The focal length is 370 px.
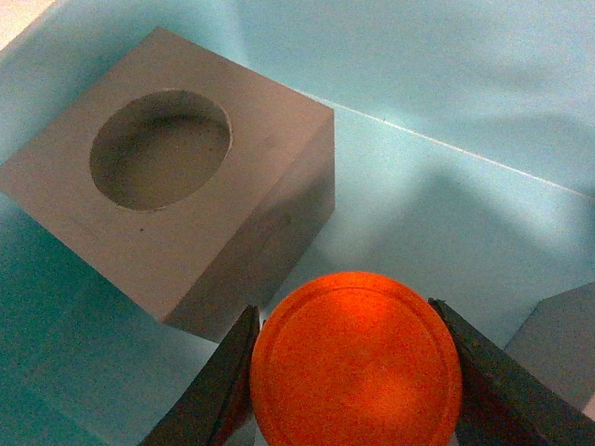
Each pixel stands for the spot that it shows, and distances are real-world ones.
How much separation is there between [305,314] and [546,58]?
5.97 inches

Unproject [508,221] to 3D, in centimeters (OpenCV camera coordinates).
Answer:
(11.2, -0.1, 19.7)

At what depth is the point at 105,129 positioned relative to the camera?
141 millimetres

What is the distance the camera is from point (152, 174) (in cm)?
13.6

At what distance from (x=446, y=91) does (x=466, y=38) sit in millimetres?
30

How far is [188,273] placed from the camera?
0.114 metres

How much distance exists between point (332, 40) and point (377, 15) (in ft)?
0.099

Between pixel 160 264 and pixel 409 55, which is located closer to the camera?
pixel 160 264

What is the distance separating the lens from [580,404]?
9.4 cm

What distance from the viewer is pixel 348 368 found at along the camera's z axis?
0.266ft

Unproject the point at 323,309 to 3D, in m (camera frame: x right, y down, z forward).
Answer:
(0.006, 0.020, 0.086)

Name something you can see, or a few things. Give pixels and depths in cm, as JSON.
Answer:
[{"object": "orange cylinder", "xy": [355, 364], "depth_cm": 8.1}]

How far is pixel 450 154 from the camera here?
21.6cm

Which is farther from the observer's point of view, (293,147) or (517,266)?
(517,266)

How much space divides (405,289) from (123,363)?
155 millimetres

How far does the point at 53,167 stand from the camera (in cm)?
13.5

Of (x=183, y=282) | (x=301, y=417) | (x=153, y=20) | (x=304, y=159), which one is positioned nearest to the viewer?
(x=301, y=417)

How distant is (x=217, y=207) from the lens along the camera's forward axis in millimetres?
123
